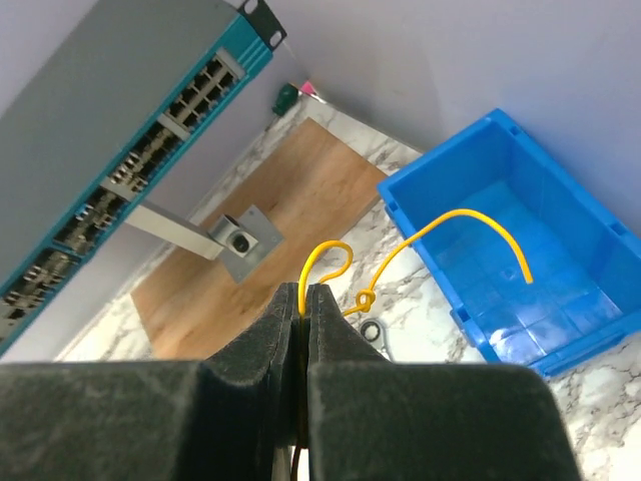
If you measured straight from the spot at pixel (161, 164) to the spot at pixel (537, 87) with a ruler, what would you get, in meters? 0.330m
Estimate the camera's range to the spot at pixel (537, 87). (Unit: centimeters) 34.4cm
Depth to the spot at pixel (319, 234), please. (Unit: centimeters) 56.5cm
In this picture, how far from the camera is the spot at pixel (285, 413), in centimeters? 7.0cm
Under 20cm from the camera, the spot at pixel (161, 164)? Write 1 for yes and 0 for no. 0
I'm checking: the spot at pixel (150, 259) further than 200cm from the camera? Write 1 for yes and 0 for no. 0
